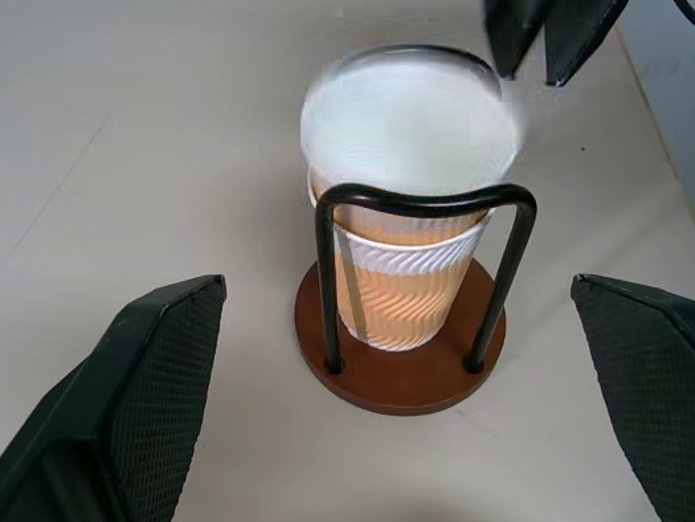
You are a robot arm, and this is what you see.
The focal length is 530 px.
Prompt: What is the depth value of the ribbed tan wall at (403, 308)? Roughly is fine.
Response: 21 centimeters

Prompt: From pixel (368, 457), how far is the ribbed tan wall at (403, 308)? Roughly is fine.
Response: 7 centimeters

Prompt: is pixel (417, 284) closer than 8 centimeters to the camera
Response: no

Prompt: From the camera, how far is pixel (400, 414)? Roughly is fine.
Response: 23 centimeters

